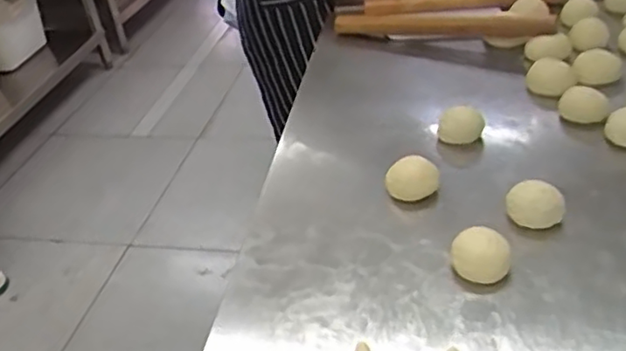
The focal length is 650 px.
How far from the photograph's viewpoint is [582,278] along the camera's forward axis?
1.727 ft

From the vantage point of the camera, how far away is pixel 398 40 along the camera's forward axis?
973 mm

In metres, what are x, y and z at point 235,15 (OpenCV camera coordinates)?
(-0.163, -0.338, 1.365)

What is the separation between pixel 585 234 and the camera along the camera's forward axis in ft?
1.849

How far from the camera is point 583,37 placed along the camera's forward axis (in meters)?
0.841

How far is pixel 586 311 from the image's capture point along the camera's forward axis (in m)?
0.518

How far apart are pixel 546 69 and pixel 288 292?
0.471 meters

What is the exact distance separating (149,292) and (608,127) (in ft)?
4.680

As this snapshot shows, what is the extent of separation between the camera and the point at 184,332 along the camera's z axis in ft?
5.430

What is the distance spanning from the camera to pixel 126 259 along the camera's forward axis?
192.2 cm

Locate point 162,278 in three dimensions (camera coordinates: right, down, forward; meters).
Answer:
(-0.436, 0.297, 1.875)

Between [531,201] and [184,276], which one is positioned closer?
[531,201]

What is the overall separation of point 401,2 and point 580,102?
15.81 inches

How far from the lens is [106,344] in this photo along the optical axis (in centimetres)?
165.7

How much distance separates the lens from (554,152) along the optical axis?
2.405 feet

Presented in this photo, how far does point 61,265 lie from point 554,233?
165.0cm

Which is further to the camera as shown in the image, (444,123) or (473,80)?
(473,80)

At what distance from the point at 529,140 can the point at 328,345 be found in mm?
381

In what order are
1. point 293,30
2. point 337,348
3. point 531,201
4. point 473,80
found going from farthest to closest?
point 293,30, point 473,80, point 531,201, point 337,348

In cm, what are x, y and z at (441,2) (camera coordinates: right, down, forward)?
(21.2, -28.5, 106.4)

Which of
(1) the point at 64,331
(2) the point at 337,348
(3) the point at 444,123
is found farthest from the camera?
(1) the point at 64,331

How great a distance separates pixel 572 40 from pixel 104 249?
1491 mm

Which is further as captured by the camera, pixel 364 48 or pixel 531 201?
pixel 364 48
